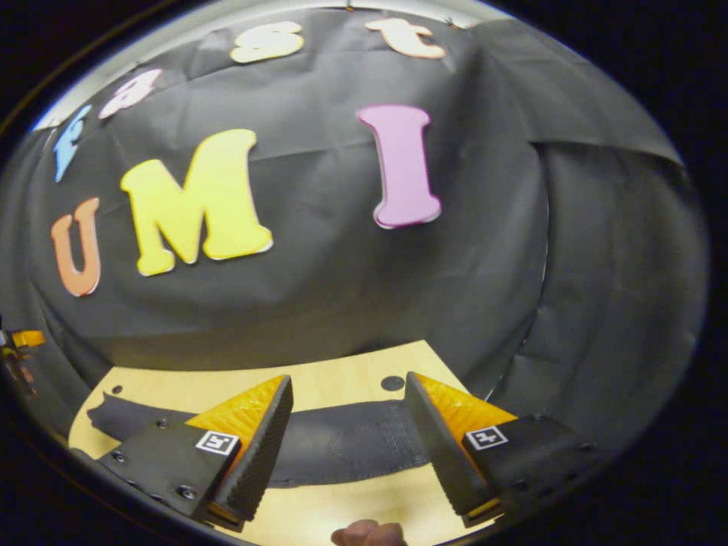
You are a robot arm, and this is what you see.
[request] distance from camera to the table at 327,383?
[reply] 50.6 centimeters
[request] How far away from the viewer does the spot at pixel 463,238 sit?
[reply] 54.6 centimeters
[request] Looking at this photo, is the spot at pixel 504,191 or the jeans at 343,447 farther from where the picture was taken?
[reply] the spot at pixel 504,191
